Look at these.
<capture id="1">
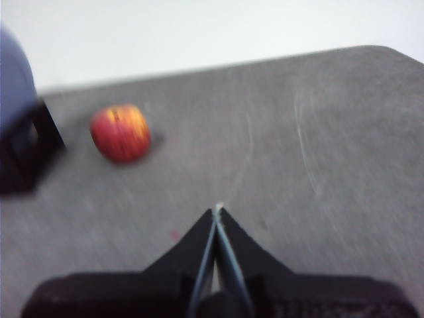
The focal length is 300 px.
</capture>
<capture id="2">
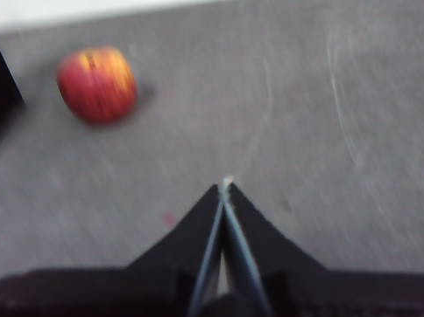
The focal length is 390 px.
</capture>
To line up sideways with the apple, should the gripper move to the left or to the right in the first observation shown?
left
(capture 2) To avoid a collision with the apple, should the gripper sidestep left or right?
right
